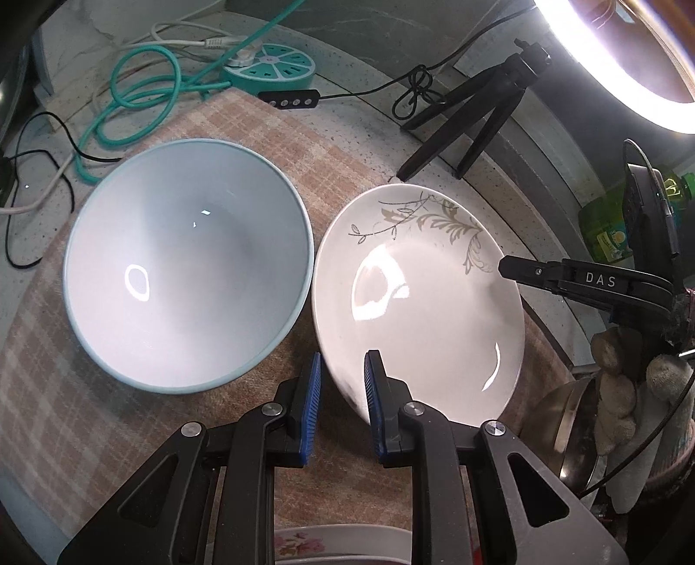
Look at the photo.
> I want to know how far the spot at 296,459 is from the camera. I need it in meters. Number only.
0.066
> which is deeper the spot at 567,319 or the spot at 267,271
spot at 567,319
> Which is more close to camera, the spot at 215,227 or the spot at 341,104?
spot at 215,227
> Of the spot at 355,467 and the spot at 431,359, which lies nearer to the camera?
spot at 355,467
